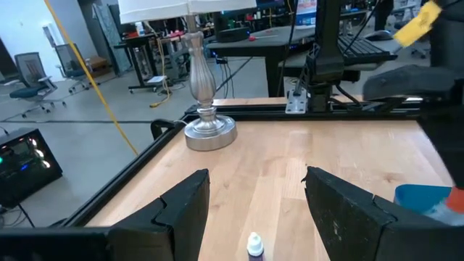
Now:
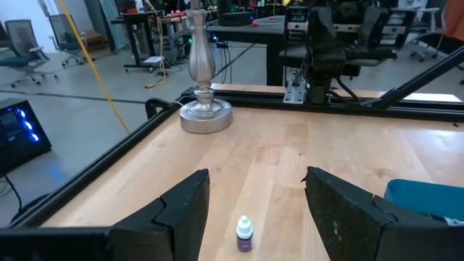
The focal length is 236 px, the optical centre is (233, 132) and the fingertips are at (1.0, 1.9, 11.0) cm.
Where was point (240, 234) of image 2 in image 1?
[251, 252]
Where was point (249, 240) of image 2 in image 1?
[260, 257]
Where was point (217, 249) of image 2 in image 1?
out of view
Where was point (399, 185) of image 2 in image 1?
[408, 190]
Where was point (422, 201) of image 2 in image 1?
[433, 205]
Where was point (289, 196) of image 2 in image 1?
[299, 209]
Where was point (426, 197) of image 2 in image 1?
[437, 201]
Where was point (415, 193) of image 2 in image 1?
[425, 197]
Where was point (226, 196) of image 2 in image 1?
[235, 213]
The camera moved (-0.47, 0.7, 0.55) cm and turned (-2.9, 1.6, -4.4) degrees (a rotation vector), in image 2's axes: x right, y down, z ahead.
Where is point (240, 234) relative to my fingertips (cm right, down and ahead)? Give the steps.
Match in image 1: (251, 252)
Lens distortion: small
Without the rotation = (251, 252) rotated by (2.9, -1.6, 4.4) degrees = (235, 238)
Disparity in x = 235 - 240 = -5 px, too small to triangulate
Depth ≈ 26.5 cm
Right of the camera = (x - centre x) * depth / focal length = (240 - 233) * 26.5 / 236 = 0.8 cm
Down from the camera = (y - centre y) * depth / focal length = (234 - 132) * 26.5 / 236 = 11.5 cm
Offset = (right, down, depth) - fingertips = (0.8, 11.5, 26.5) - (1.0, 1.9, 11.0) = (-0.2, 9.6, 15.5) cm
Would the fingertips close on that exact spot? no
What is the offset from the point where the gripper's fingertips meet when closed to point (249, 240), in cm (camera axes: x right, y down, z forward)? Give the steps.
Match in image 1: (260, 257)
Lens distortion: small
Without the rotation = (260, 257) rotated by (2.9, -1.6, 4.4) degrees = (244, 243)
Disparity in x = 244 - 249 = -5 px, too small to triangulate
Depth ≈ 26.9 cm
Right of the camera ≈ 1.7 cm
Down from the camera ≈ 12.4 cm
Offset = (right, down, depth) - fingertips = (1.7, 12.4, 26.9) - (1.0, 1.9, 11.0) = (0.7, 10.5, 15.9) cm
Would the fingertips close on that exact spot? no
